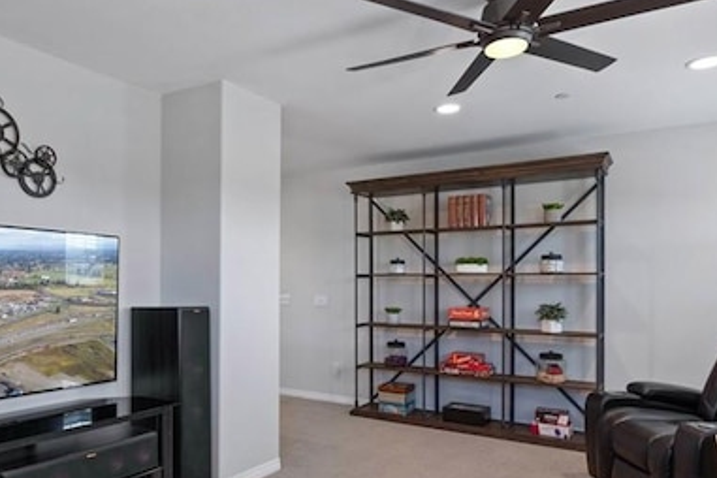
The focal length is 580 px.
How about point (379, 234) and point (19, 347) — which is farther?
point (379, 234)

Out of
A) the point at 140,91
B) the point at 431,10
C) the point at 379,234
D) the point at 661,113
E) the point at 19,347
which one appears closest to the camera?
the point at 431,10

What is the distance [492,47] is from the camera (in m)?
2.54

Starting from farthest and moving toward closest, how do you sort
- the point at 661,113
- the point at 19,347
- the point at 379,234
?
the point at 379,234
the point at 661,113
the point at 19,347

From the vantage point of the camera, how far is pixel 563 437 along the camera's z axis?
189 inches

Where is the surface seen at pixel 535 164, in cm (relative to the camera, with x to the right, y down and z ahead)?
(141, -60, 501)

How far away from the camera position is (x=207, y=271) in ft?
11.4

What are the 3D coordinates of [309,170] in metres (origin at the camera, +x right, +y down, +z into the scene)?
(-0.57, -0.76, 6.43)

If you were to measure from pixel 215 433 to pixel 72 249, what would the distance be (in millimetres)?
1388

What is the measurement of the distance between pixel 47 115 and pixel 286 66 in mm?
1371

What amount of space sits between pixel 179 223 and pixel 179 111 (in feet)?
2.38

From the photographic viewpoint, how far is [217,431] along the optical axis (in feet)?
11.1

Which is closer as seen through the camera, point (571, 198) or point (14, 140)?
point (14, 140)

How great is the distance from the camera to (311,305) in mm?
6448

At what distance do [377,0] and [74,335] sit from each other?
2.31m

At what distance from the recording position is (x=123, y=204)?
11.3 feet

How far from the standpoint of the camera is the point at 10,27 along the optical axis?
2688mm

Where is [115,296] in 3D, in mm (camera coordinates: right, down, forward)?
(-1452, 341, 3269)

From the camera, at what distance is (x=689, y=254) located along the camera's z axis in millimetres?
4975

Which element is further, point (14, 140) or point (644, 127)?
point (644, 127)

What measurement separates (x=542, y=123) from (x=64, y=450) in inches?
163

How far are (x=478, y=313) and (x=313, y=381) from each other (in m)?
2.09

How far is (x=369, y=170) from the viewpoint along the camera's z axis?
6.23 m
